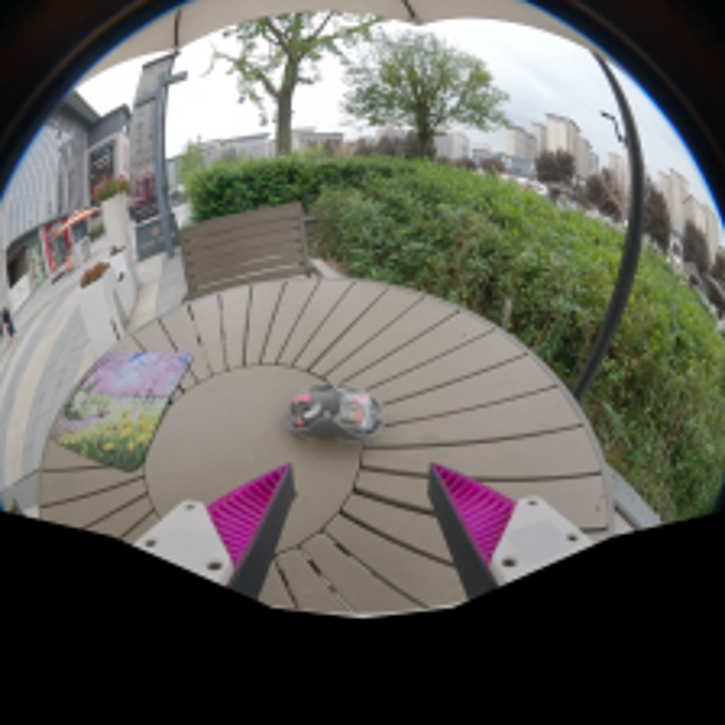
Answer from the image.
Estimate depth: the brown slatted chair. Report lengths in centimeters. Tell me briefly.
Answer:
Maybe 98.2 cm.
